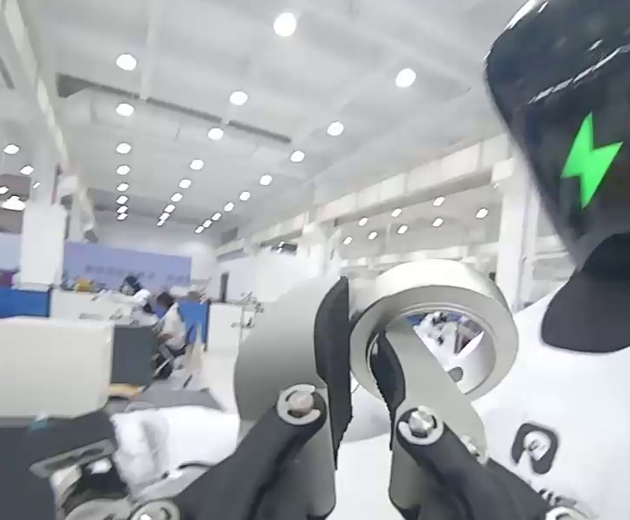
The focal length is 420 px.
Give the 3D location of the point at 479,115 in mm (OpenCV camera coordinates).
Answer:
(2515, -2217, 6387)

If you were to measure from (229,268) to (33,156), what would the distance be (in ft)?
12.426

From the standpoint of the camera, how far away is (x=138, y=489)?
431mm

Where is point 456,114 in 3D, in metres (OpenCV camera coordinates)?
(2.160, -2.225, 6.432)

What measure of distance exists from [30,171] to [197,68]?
3718 mm

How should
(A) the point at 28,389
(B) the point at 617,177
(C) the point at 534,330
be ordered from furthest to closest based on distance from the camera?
1. (A) the point at 28,389
2. (C) the point at 534,330
3. (B) the point at 617,177

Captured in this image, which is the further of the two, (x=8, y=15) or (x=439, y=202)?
(x=439, y=202)

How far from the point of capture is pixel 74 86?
7.228 m

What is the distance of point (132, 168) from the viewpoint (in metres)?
8.187

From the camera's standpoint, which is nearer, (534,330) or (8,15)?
(534,330)

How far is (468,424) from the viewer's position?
0.281ft

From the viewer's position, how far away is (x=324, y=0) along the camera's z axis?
16.137ft

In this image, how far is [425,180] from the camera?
758.4 centimetres

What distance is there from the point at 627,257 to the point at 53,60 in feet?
26.278

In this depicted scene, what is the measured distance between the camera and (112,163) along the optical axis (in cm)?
816.7

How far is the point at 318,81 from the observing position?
6.309 metres

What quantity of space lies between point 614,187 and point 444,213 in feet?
25.995

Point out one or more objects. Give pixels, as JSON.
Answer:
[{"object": "large silver ring", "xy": [444, 284]}]
